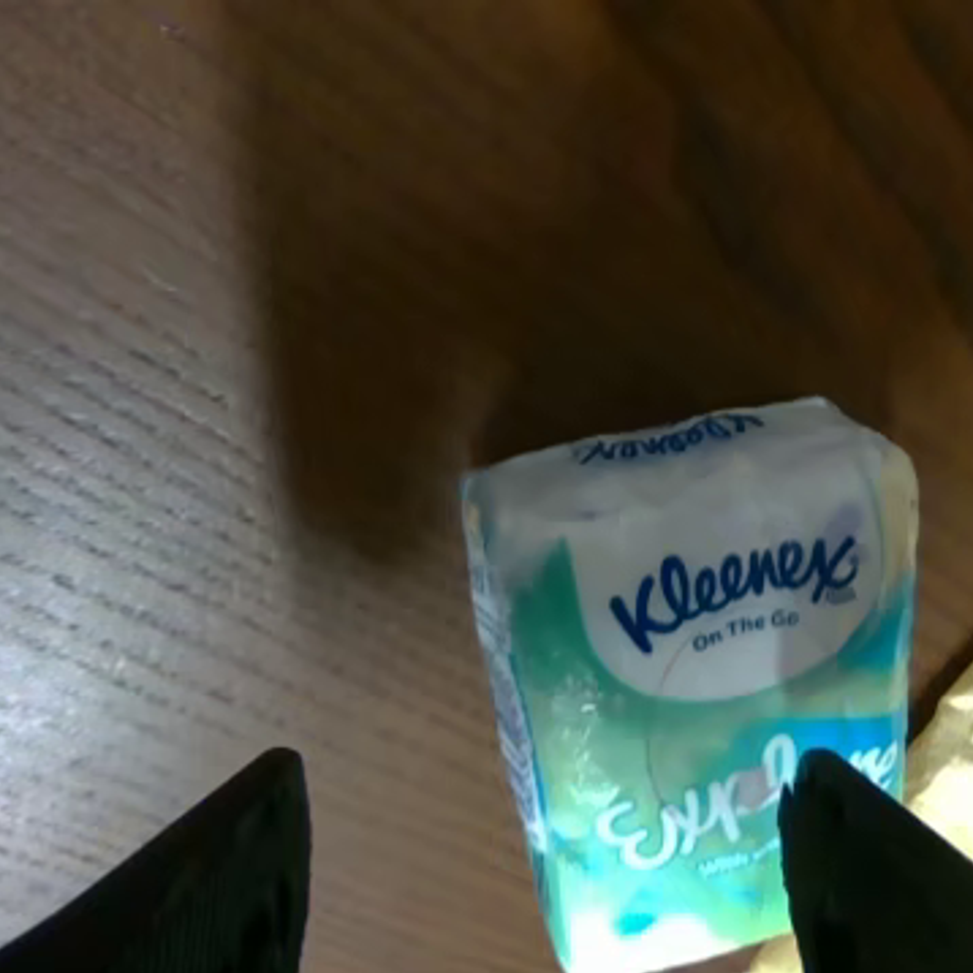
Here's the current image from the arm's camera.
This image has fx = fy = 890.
**Question:** You're looking through the wrist camera. How would you move to aim straight at the small teal-and-white Kleenex tissue pack at pixel (x=710, y=678)? (in inches)
**Answer:** Right: 0.8 inches, then up: 0.4 inches.

**Question:** In gripper-forward terms, how far away is the small teal-and-white Kleenex tissue pack at pixel (x=710, y=678) from the tips? (in inches)
**Answer:** 0.4 inches.

